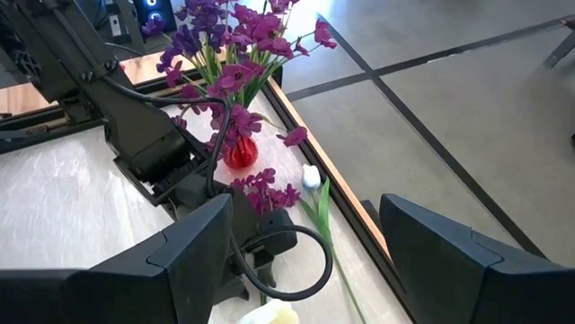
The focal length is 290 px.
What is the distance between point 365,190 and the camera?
61.32 inches

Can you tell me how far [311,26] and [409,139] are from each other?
123.6 cm

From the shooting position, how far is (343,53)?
219.4 centimetres

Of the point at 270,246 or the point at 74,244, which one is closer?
the point at 270,246

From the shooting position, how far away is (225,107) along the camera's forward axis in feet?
1.023

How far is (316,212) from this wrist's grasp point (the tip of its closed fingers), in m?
0.407

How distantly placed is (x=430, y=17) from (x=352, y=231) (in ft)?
9.077

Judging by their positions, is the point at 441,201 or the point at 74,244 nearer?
the point at 74,244

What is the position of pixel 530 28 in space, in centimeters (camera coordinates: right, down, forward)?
(222.4, -118.8, 262.4)

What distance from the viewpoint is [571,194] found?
1644 millimetres

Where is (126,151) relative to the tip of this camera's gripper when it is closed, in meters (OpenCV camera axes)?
(-0.167, -0.026, 0.176)

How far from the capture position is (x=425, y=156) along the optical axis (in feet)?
5.645

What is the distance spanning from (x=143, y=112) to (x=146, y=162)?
0.165 ft

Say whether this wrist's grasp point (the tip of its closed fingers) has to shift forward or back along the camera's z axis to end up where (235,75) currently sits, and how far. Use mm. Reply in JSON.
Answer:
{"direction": "forward", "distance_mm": 203}

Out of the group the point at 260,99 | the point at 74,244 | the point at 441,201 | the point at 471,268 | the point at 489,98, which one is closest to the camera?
the point at 471,268

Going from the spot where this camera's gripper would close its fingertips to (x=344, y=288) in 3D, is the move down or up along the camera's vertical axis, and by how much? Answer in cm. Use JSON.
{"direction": "down", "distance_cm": 18.4}

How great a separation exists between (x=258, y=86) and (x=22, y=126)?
488mm

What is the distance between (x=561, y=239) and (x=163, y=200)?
6.510 feet

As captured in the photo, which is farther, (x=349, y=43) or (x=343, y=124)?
(x=349, y=43)

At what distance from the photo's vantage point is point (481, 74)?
2197 mm

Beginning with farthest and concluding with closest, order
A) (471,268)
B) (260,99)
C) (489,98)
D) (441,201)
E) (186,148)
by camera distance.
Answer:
(489,98), (441,201), (260,99), (186,148), (471,268)

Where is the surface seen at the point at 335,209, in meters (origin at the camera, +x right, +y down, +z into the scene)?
(0.090, 0.090, 0.528)

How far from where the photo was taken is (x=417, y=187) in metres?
1.592

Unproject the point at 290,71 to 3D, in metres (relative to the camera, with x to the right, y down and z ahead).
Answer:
(0.034, -0.609, 2.025)

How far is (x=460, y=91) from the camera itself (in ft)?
6.800

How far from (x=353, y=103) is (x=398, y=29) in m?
1.035

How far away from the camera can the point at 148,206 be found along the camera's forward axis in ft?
1.647
